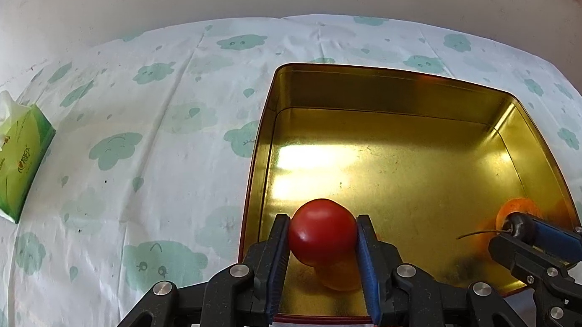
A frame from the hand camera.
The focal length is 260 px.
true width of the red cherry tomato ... 29 millimeters.
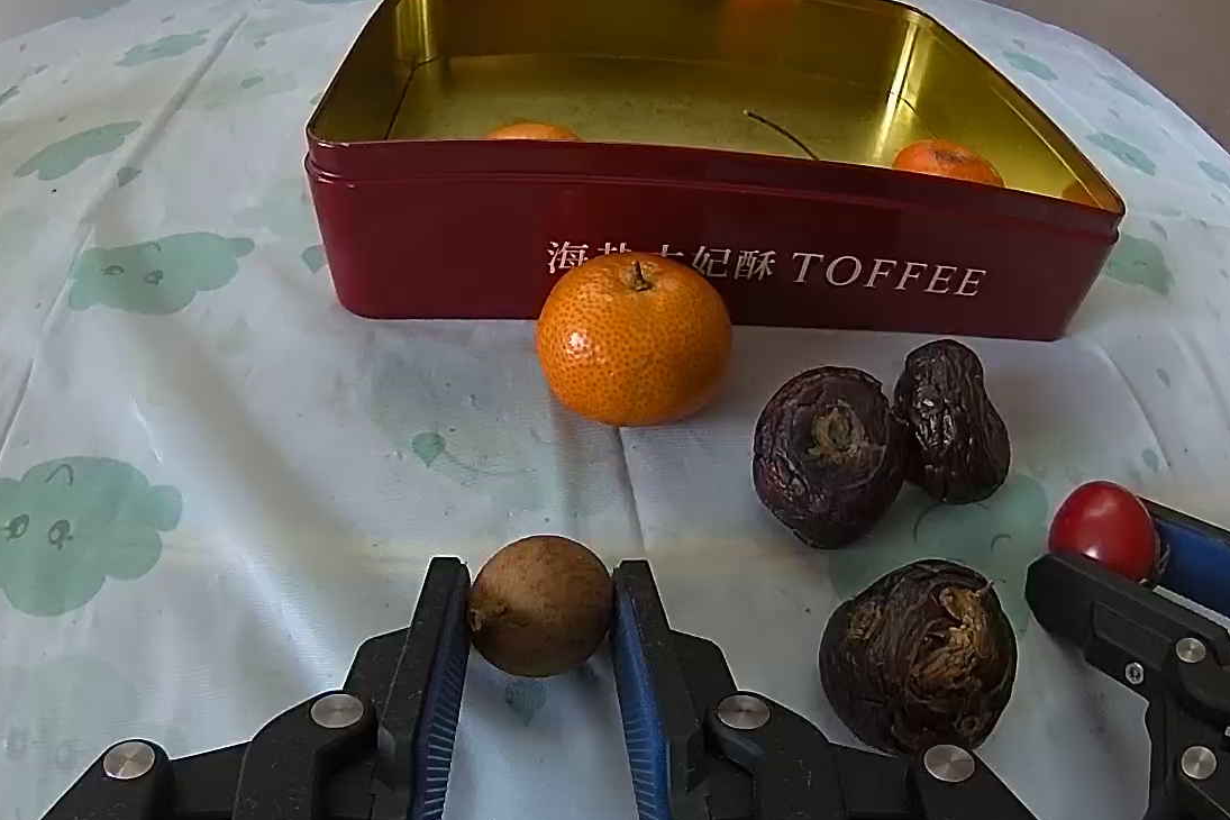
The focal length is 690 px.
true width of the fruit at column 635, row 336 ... 42 millimeters.
